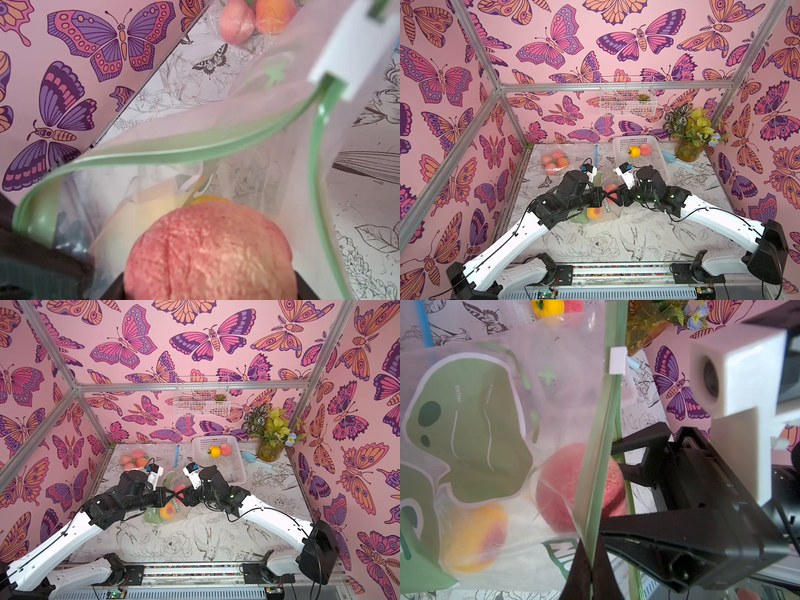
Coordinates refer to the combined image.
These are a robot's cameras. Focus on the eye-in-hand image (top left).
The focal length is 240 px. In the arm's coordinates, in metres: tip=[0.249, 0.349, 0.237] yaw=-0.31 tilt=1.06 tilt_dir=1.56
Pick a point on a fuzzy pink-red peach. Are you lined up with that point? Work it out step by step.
Fuzzy pink-red peach: pixel (210, 280)
Where the gripper would land, going straight down: (209, 286)
Error right in the picture: about 0.014 m
Error up in the picture: about 0.000 m
Picture right, in the arm's axes = (cos(yaw), sin(yaw)) = (cos(-0.31), sin(-0.31)) = (0.952, -0.305)
Picture up, in the arm's axes = (-sin(yaw), cos(yaw)) = (0.305, 0.952)
Move = error right * picture right + error up * picture up = 0.014 * (0.952, -0.305) + 0.000 * (0.305, 0.952) = (0.013, -0.004) m
Goal = tip + move = (0.249, 0.349) + (0.013, -0.004) = (0.262, 0.345) m
Distance to move = sqrt(0.013^2 + (-0.004)^2) = 0.014 m
Lined up (within 0.02 m)? 0.014 < 0.02, so yes
